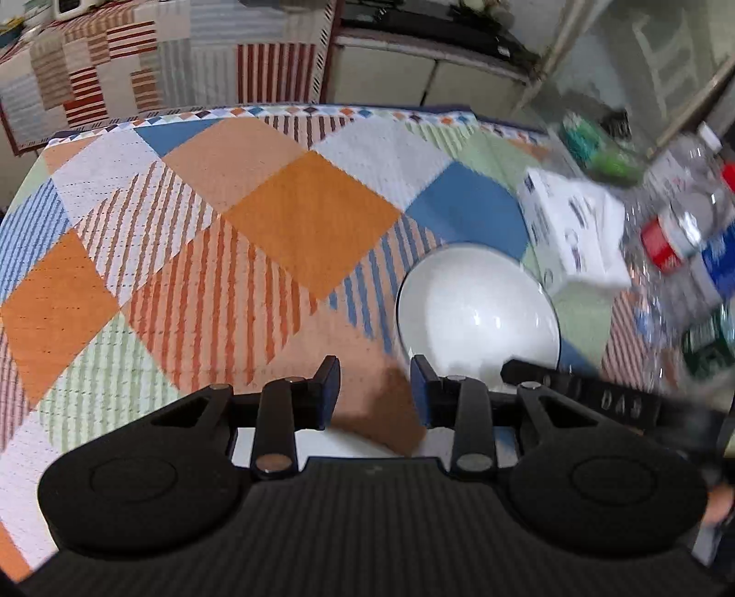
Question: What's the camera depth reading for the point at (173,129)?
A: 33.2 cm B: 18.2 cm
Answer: A

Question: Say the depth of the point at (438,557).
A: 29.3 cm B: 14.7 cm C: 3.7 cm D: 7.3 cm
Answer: C

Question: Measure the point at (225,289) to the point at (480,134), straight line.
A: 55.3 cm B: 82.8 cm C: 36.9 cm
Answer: C

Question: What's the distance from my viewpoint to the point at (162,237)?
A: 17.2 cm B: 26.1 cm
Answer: B

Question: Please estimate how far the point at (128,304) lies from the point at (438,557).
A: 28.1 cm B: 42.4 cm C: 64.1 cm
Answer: A

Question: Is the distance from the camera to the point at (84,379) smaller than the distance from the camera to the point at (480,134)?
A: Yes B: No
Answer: A

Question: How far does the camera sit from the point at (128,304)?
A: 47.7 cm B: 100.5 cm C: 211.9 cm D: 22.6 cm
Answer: D

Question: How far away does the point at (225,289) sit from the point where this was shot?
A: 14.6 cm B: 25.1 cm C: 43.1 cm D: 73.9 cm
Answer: B

